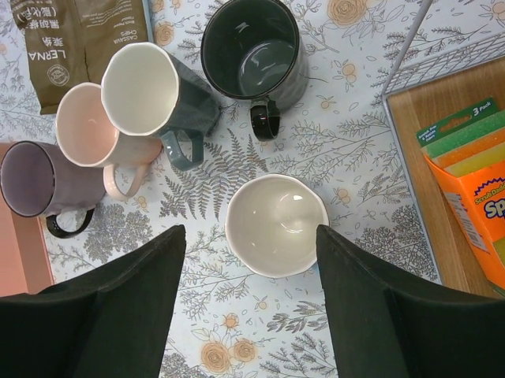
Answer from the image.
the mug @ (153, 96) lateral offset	left by 94 mm
